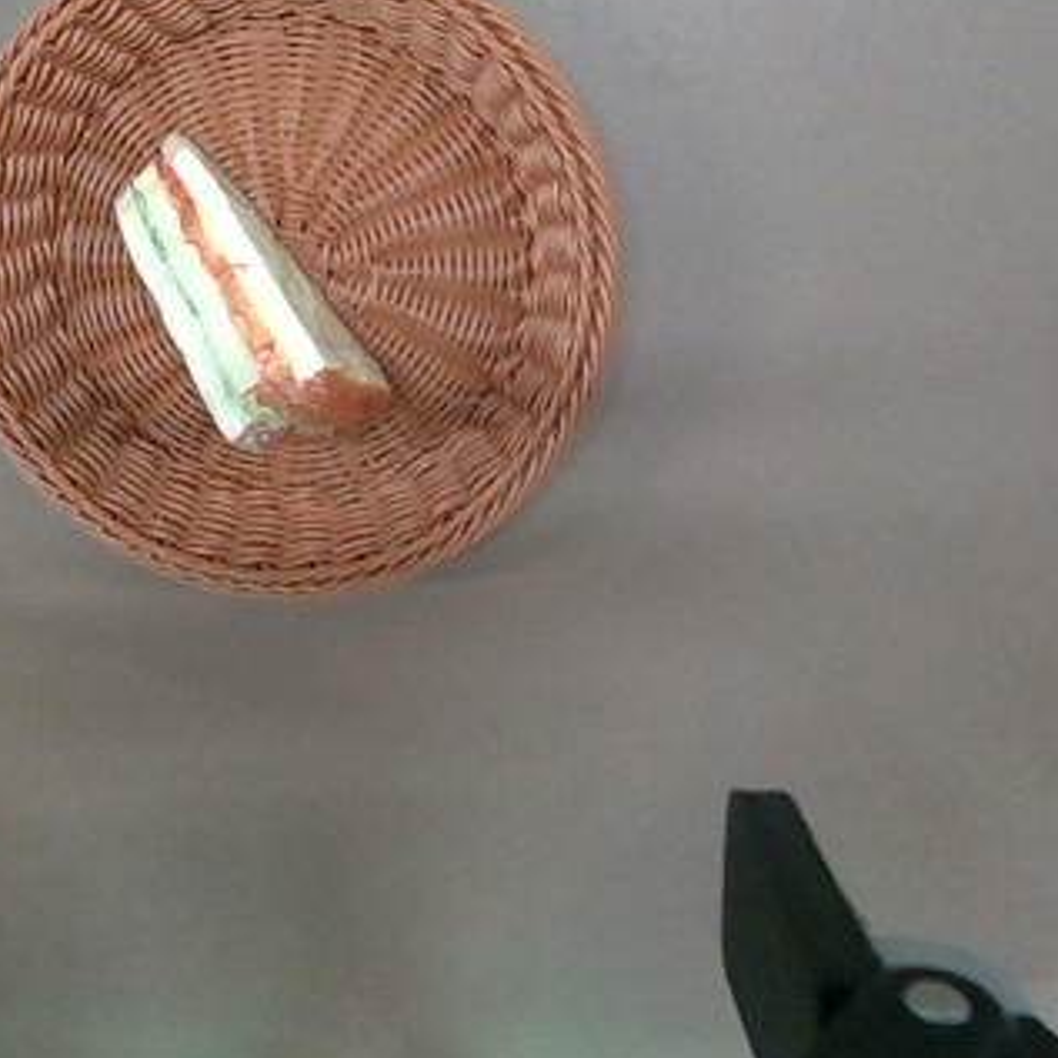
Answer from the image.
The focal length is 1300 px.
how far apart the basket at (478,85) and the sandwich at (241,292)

Just about 14.4 cm.

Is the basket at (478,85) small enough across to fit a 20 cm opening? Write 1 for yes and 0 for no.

0

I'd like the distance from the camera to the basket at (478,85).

Around 56.6 cm.

